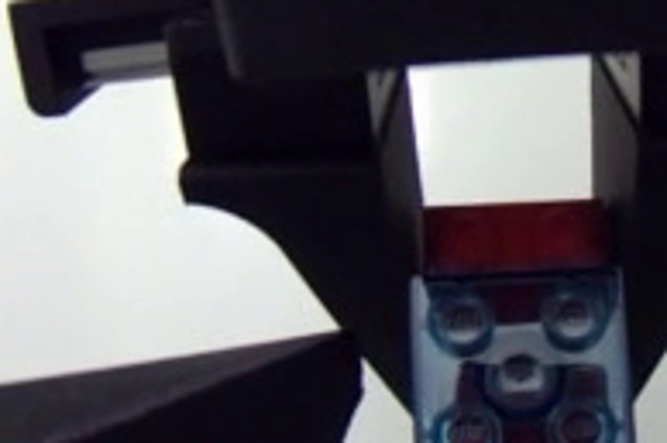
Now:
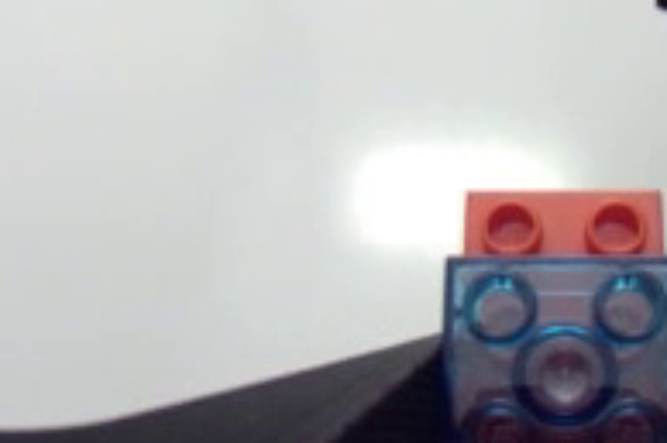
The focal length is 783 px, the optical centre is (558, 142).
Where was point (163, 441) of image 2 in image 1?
on the gripper
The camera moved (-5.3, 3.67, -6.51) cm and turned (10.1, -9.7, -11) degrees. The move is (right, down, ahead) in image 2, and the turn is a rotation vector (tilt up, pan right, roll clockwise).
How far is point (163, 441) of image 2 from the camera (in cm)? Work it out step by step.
In image 1: it moves with the camera, so can't triangulate
Estimated depth ≈ 5.0 cm
